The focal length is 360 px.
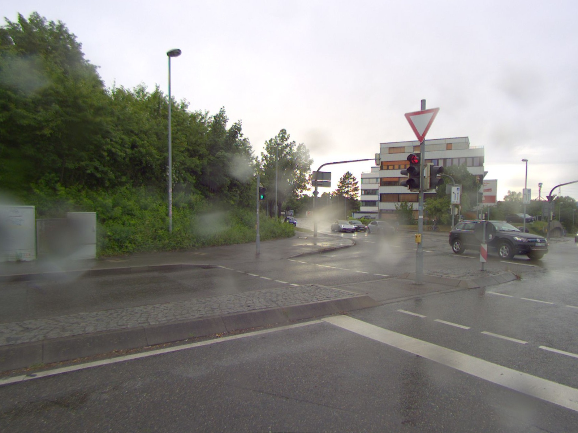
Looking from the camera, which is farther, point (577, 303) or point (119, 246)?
point (119, 246)

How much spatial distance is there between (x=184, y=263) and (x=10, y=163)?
7703 millimetres

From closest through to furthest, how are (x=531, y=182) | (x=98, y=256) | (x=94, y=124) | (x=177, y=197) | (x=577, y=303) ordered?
(x=577, y=303), (x=98, y=256), (x=94, y=124), (x=177, y=197), (x=531, y=182)

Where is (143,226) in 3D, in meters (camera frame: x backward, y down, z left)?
(-14.78, 0.40, 6.07)

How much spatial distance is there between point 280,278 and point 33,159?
13198 millimetres

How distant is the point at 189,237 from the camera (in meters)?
16.0

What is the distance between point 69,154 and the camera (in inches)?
548

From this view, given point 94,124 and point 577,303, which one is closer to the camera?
point 577,303

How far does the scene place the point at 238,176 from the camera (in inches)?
1052

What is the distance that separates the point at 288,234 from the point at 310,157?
25303 millimetres

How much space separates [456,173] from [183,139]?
52.8 m

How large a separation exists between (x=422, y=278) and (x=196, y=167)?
51.4ft

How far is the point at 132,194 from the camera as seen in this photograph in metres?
16.6

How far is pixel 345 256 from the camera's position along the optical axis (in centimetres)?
1424

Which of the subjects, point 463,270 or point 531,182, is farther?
point 531,182

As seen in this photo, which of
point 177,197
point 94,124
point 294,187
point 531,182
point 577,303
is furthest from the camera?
point 294,187

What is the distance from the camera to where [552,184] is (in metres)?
38.0

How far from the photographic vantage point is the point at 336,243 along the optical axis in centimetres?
1912

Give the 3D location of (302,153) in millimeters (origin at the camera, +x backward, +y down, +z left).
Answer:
(-51219, -8635, -1917)

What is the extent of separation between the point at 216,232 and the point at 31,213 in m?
8.44

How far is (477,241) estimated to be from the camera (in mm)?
10172

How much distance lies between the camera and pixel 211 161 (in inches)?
870

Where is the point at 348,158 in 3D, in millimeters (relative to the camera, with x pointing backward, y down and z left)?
(-29982, -4718, -4981)
